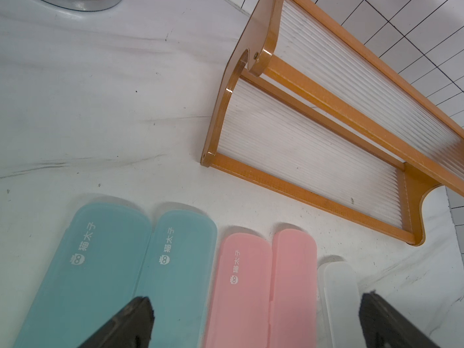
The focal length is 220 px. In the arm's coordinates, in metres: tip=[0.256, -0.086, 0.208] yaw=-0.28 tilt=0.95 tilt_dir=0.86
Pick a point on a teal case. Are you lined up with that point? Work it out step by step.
Teal case: at (174, 282)
Spot straight below the gripper: (165, 283)
Gap right in the image ≈ 0.009 m
Gap up in the image ≈ 0.001 m
Image right, in the arm's axes = (cos(yaw), sin(yaw)) = (cos(-0.28), sin(-0.28)) = (0.961, -0.276)
Image up, in the arm's axes = (-sin(yaw), cos(yaw)) = (0.276, 0.961)
Move = gap right × image right + gap up × image up = 0.009 × (0.961, -0.276) + 0.001 × (0.276, 0.961) = (0.009, -0.002) m
New position = tip + move = (0.256, -0.086) + (0.009, -0.002) = (0.265, -0.088) m
Distance to move = √(0.009² + (-0.002)²) = 0.009 m
Lined up (within 0.02 m)? 0.009 < 0.02, so yes
